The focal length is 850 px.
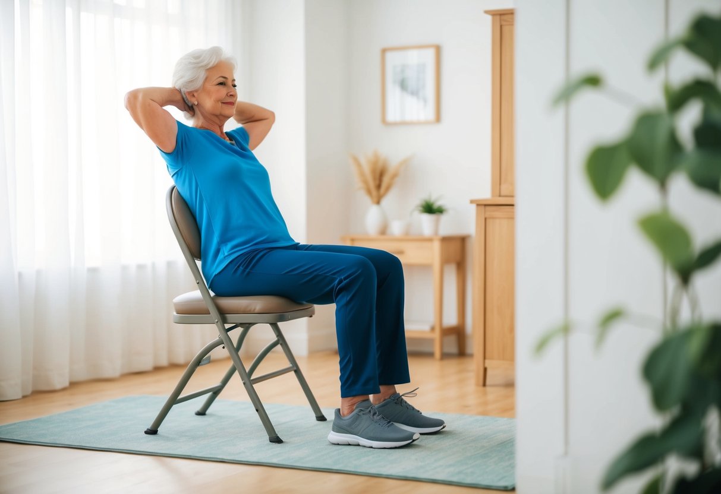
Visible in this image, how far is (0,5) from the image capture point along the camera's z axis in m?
3.47

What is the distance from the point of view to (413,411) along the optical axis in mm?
2777

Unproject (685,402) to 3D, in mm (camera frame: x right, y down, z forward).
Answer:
(410, 197, 1079)

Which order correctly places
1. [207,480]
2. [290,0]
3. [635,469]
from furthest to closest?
[290,0] → [207,480] → [635,469]

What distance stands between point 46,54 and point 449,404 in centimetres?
226

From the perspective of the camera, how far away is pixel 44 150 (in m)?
3.70

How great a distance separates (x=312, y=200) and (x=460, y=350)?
1.18 meters

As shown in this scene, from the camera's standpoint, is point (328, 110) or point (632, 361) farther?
point (328, 110)

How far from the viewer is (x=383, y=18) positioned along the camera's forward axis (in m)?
5.00

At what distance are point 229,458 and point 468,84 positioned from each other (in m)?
2.94

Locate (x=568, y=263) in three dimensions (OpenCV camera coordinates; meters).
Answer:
(0.44, 0.04, 1.82)

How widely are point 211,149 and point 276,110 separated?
6.70ft

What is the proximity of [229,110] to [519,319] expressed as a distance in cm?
148

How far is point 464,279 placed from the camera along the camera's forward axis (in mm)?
4801

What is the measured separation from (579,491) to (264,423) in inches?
45.7

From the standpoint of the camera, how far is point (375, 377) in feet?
8.43

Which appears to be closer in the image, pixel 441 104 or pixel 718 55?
pixel 718 55

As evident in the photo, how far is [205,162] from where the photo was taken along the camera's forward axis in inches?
110

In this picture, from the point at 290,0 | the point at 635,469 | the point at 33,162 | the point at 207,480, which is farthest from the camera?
the point at 290,0

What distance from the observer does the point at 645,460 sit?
41.9 inches

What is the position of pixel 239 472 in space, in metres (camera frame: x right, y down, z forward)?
(-0.33, 0.62, 2.34)

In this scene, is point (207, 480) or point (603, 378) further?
point (207, 480)

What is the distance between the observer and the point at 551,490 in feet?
6.11
